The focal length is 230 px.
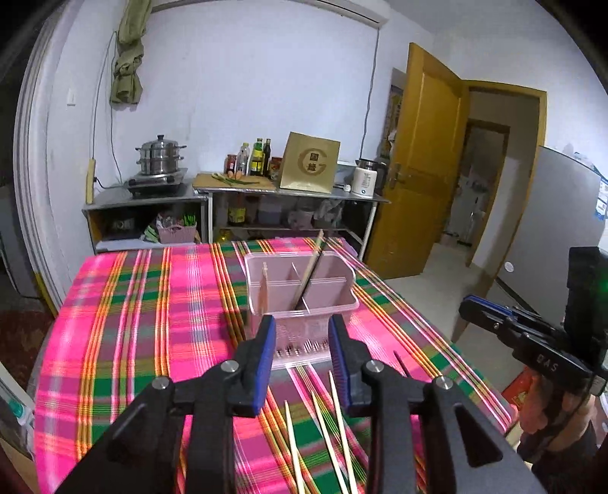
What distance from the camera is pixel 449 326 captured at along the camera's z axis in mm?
1500

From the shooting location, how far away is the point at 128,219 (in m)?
1.05

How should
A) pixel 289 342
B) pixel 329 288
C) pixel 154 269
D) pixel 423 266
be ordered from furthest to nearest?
pixel 423 266 > pixel 154 269 > pixel 329 288 > pixel 289 342

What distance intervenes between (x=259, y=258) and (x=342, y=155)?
159.4 cm

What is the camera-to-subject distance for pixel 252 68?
1125mm

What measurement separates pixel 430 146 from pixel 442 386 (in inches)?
73.85

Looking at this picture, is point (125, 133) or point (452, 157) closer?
point (125, 133)

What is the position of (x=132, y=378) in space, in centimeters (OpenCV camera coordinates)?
(-24.3, 16.9, 24.0)

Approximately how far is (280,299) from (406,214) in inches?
64.32

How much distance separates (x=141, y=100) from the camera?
0.97m

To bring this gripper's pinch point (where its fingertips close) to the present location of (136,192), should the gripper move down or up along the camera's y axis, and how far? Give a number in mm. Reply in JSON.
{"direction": "up", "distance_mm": 387}

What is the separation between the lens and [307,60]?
117.8 cm

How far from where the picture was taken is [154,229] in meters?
1.11

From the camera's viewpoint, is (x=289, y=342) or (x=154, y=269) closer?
(x=289, y=342)

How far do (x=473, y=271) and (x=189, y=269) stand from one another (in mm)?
3259

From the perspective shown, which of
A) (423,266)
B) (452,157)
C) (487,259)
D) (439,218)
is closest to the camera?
(452,157)

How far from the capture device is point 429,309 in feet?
5.46

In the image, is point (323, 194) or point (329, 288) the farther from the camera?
point (323, 194)

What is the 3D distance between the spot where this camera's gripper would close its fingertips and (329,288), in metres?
0.21

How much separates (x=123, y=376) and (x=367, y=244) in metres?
1.68

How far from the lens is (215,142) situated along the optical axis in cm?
132.3

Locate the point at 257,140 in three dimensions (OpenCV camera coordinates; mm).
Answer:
(-284, -802, 1384)

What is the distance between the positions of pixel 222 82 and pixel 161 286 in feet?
4.61

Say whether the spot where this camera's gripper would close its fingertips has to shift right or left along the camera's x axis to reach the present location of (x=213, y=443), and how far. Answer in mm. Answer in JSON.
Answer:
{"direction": "left", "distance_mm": 23}

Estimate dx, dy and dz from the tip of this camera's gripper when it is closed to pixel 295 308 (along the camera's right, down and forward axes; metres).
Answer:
(-0.007, 0.031, 0.187)

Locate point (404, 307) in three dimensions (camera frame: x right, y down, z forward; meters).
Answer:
(0.236, 0.106, 0.487)

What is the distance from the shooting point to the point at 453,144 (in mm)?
1475
